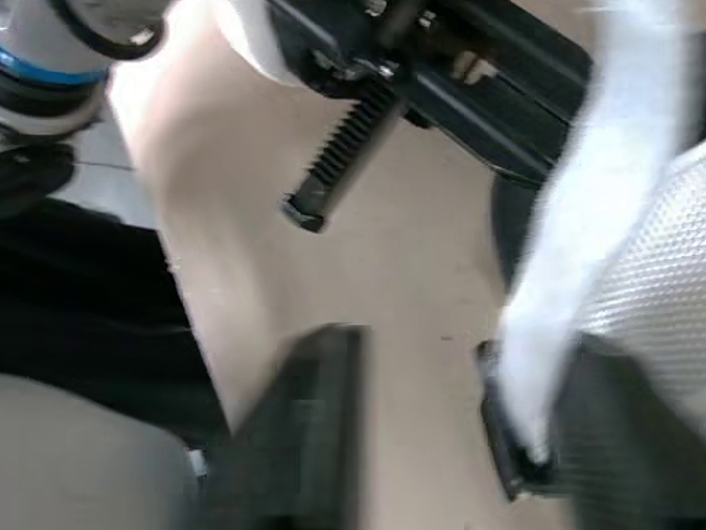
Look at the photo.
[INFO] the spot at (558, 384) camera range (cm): 8.6
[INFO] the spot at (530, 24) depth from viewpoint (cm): 12.3
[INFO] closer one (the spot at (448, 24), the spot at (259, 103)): spot at (448, 24)
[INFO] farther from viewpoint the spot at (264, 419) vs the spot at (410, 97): spot at (410, 97)
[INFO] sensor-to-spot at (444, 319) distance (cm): 18.6
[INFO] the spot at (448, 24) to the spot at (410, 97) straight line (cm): 1.8
